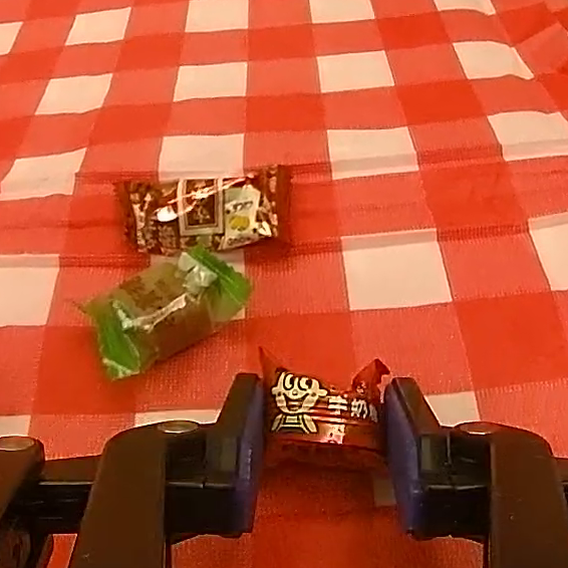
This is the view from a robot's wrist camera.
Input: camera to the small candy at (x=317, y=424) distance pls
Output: That's 5.2 in.
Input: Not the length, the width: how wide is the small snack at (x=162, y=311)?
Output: 0.9 in wide.
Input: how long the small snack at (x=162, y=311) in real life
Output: About 1.6 in.
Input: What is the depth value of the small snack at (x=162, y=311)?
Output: About 7.1 in.
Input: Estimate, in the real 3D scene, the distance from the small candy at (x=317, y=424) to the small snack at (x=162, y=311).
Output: I get 2.5 in.
